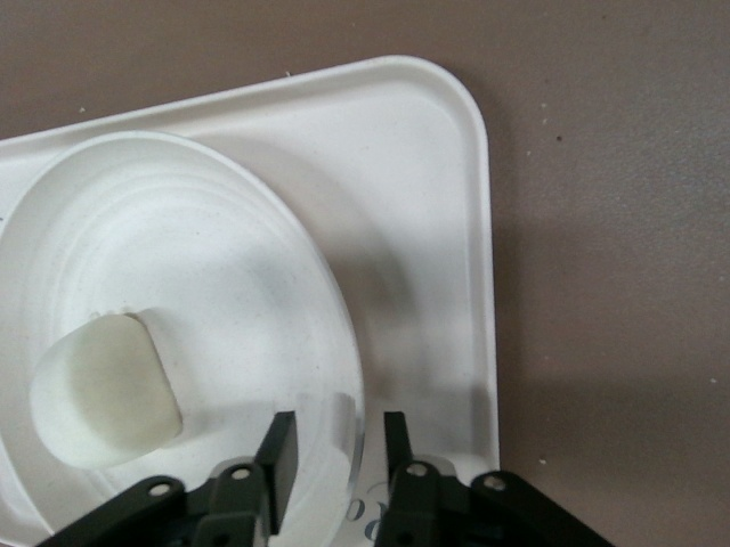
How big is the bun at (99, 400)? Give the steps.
Physical size ≈ 5.8 cm
Endpoints: (72, 332), (125, 462)
Apparent size = √((125 − 72)² + (462 − 332)²) = 140 px
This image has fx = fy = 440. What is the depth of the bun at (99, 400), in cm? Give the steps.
Distance = focal length × physical size / apparent size = 440 × 5.8 / 140 = 18.2 cm
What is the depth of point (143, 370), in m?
0.195
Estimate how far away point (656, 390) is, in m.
0.141
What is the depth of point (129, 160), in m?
0.182
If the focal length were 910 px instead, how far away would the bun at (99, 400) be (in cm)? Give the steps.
Distance = focal length × physical size / apparent size = 910 × 5.8 / 140 = 37.7 cm
